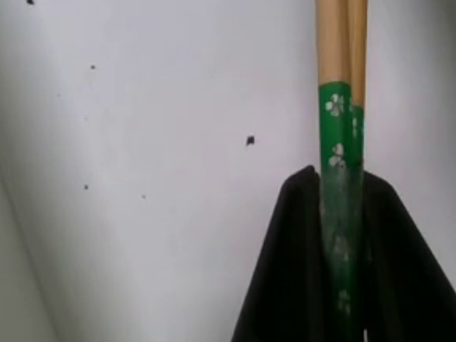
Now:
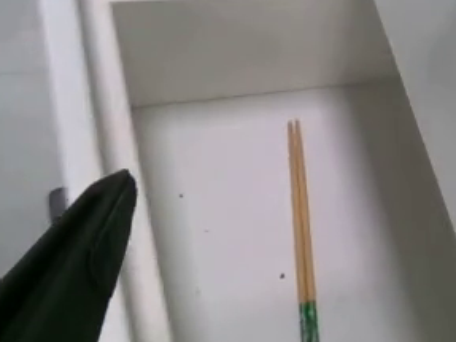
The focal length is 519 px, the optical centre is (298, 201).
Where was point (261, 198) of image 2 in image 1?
[202, 4]
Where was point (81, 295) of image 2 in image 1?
on the gripper
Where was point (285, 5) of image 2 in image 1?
out of view
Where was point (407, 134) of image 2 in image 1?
out of view
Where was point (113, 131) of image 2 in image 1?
out of view
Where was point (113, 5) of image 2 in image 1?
out of view
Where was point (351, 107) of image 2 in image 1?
out of view
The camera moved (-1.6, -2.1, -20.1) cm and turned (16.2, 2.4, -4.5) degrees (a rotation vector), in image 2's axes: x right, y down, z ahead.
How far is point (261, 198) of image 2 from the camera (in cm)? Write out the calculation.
Match in image 1: (202, 4)
Lens distortion: small
Without the rotation = (202, 4) rotated by (-16.2, -2.4, 4.5) degrees = (195, 151)
Disparity in x = 195 - 261 = -66 px
Pixels from centre = 195 - 298 = -103 px
Depth = (focal length * move right - pixels from centre * move ahead) / disparity = (519 * (-1.6) - (-103) * (-20.1)) / (-66) = (-830.4 - 2070.3) / (-66) = -2900.7 / (-66) = 43.9 cm
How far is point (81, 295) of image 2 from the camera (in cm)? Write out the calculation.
Match in image 1: it moves with the camera, so can't triangulate
Depth by eye ≈ 9.4 cm
